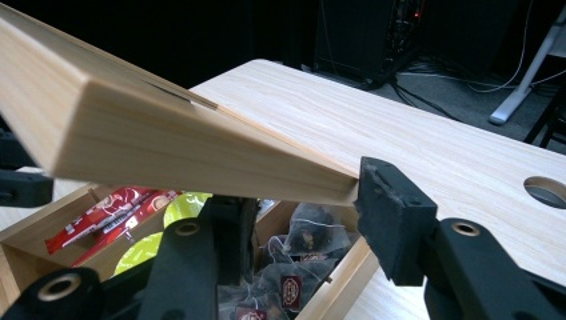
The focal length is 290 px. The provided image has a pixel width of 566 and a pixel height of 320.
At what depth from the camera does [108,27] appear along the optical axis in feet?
3.375

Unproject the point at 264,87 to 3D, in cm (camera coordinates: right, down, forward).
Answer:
(-3.3, -13.5, 54.2)

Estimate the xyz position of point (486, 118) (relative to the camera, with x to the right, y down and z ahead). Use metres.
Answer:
(1.088, -0.222, 1.535)

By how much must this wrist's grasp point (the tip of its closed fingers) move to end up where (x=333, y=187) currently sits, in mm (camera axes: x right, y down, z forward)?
(7, 2, -19)

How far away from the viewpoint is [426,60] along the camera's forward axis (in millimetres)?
2080

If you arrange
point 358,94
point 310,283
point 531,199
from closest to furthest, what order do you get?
point 310,283 → point 531,199 → point 358,94

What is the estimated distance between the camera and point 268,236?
0.238 metres

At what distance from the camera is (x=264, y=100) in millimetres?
506

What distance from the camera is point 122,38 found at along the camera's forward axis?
1075 millimetres

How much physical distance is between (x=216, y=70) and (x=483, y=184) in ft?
4.462

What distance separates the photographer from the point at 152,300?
0.160ft

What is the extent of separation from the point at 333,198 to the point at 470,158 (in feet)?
1.185

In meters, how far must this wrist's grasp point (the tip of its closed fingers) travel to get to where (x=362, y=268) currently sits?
0.123

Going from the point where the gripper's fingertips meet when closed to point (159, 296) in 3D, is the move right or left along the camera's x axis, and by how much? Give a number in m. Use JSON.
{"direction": "left", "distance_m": 0.030}

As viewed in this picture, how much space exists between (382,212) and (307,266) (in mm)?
138

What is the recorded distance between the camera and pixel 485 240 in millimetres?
62

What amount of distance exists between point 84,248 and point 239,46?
142.6 cm

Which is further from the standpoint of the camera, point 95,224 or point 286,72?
point 286,72

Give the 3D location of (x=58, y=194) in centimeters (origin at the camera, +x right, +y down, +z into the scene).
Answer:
(-27.8, 4.3, 35.6)

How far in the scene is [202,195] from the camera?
24.6cm

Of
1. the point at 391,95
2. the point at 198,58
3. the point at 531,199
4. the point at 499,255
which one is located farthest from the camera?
the point at 391,95

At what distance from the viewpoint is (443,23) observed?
69.01 inches

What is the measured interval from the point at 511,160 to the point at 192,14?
4.229ft

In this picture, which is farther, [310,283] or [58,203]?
[58,203]

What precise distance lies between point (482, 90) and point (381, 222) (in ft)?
6.890

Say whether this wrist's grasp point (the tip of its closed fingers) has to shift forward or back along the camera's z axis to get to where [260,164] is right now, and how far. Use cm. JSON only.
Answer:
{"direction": "back", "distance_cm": 4.9}
